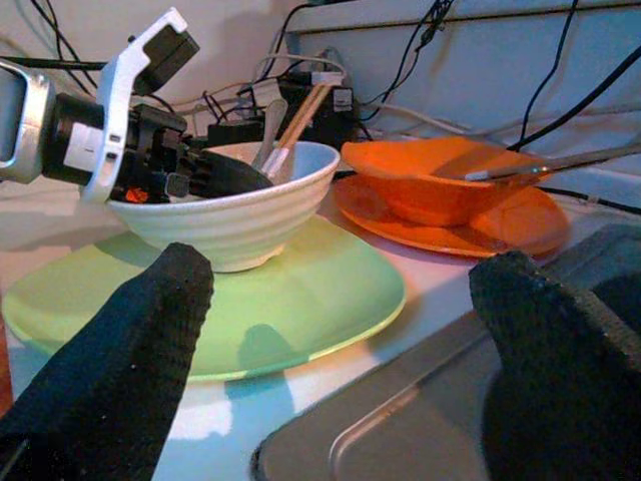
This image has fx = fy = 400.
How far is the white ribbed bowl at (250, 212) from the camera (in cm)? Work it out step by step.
True span ≈ 11.4 cm
Edge pixels: (150, 244), (329, 188)
Span in the image = sqrt((329 - 150)^2 + (244 - 188)^2) = 188 px
Depth = focal length * true span / span in the image = 400 * 11.4 / 188 = 24.3 cm
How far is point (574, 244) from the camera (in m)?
0.347
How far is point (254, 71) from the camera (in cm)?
76.3
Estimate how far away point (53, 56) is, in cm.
58.5
